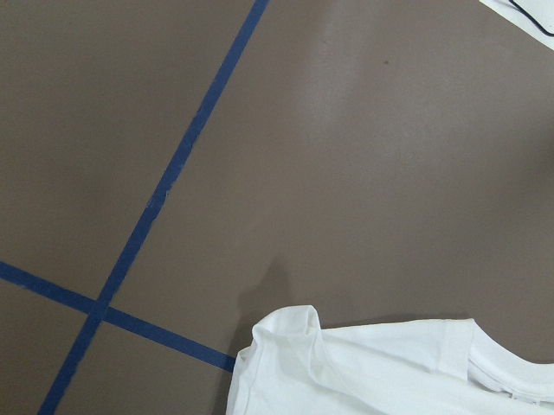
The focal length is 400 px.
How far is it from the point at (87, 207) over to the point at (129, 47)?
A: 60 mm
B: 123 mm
B
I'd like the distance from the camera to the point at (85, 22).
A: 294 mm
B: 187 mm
A
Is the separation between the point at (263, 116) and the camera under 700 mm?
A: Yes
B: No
A
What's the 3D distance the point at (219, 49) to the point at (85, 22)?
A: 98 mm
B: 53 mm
A
